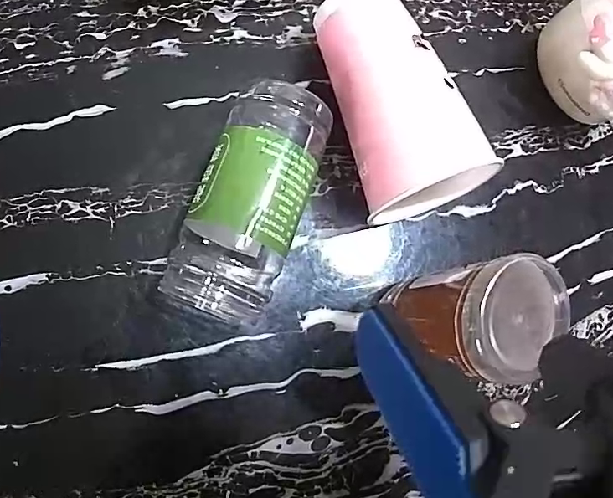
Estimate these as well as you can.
**Which is further into the scene, the point at (50, 463) or the point at (161, 55)?**
point at (161, 55)

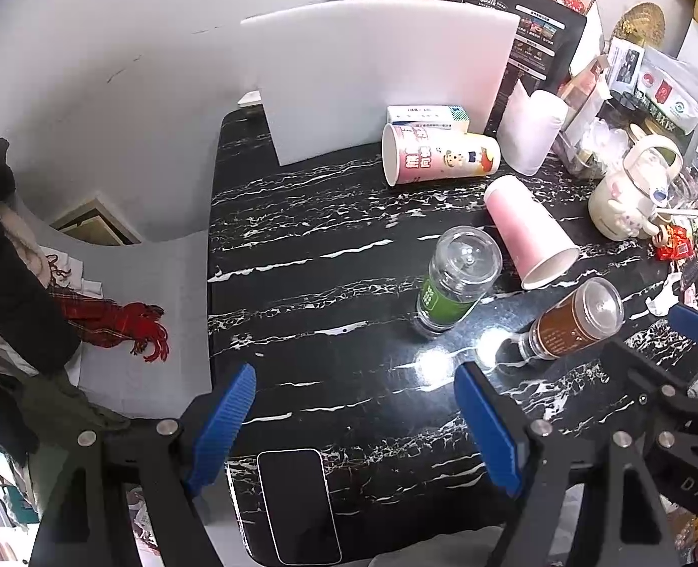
**Which is further into the scene, the point at (218, 49) or the point at (242, 97)?**
point at (242, 97)

